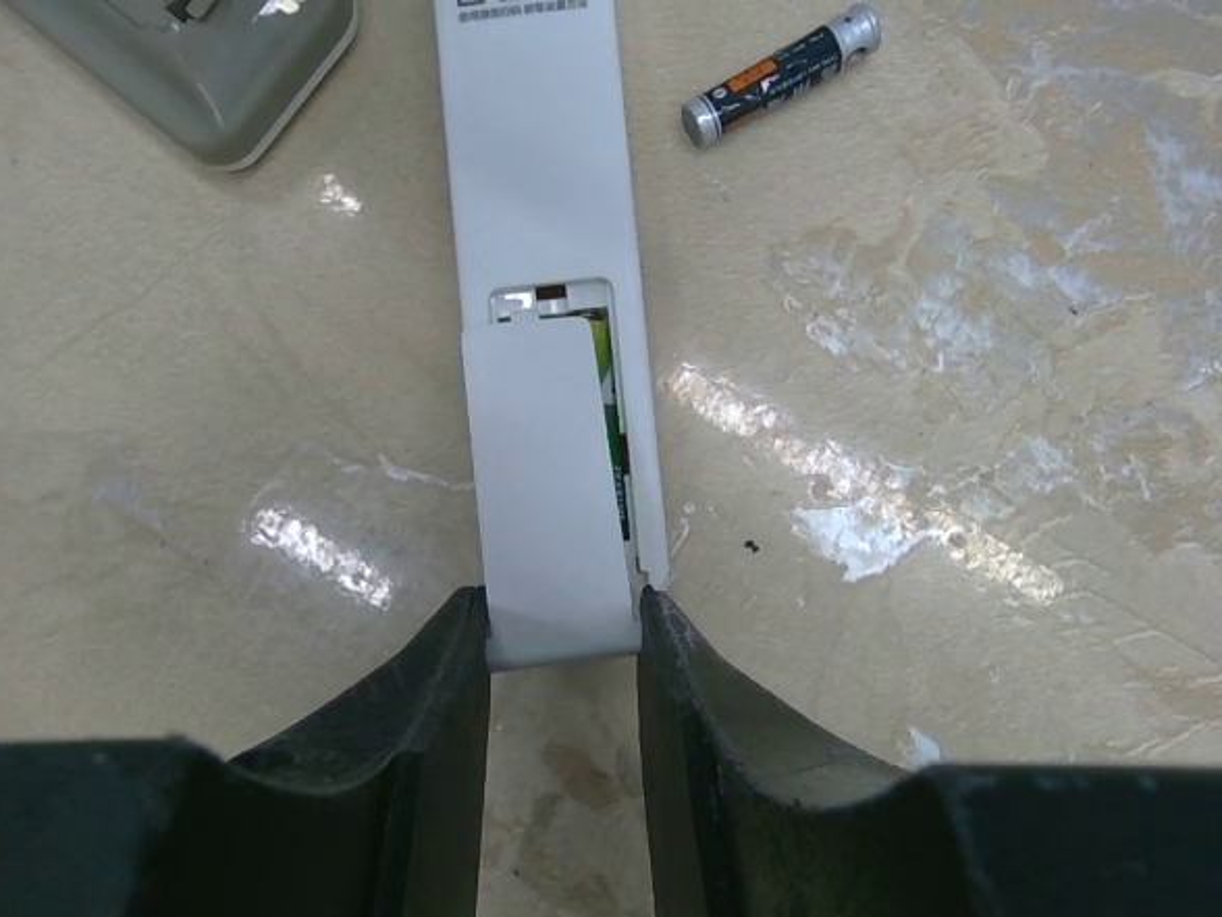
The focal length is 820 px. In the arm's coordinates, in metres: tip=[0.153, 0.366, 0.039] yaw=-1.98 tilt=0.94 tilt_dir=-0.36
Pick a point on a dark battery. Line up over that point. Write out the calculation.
Dark battery: at (817, 57)
Where the gripper would land: (565, 610)
Offset right in the image ≈ 0.050 m
Offset up in the image ≈ 0.110 m
Image right, in the arm's axes = (cos(yaw), sin(yaw)) = (cos(-1.98), sin(-1.98)) = (-0.398, -0.917)
Image up, in the arm's axes = (-sin(yaw), cos(yaw)) = (0.917, -0.398)
Move = offset right × image right + offset up × image up = 0.050 × (-0.398, -0.917) + 0.110 × (0.917, -0.398) = (0.081, -0.090) m
Goal = tip + move = (0.153, 0.366) + (0.081, -0.090) = (0.234, 0.276) m
Length of the move = √(0.081² + (-0.090)²) = 0.121 m
Lined up to begin with (within 0.02 m)? 0.121 ≥ 0.02, so no
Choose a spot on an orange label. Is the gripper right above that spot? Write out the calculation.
Orange label: at (767, 67)
Where the gripper would land: (565, 610)
Offset right in the image ≈ 0.040 m
Offset up in the image ≈ 0.108 m
Image right, in the arm's axes = (cos(yaw), sin(yaw)) = (cos(-1.98), sin(-1.98)) = (-0.398, -0.917)
Image up, in the arm's axes = (-sin(yaw), cos(yaw)) = (0.917, -0.398)
Move = offset right × image right + offset up × image up = 0.040 × (-0.398, -0.917) + 0.108 × (0.917, -0.398) = (0.083, -0.080) m
Goal = tip + move = (0.153, 0.366) + (0.083, -0.080) = (0.236, 0.286) m
Length of the move = √(0.083² + (-0.080)²) = 0.115 m
Lined up (within 0.02 m)? 0.115 ≥ 0.02, so no
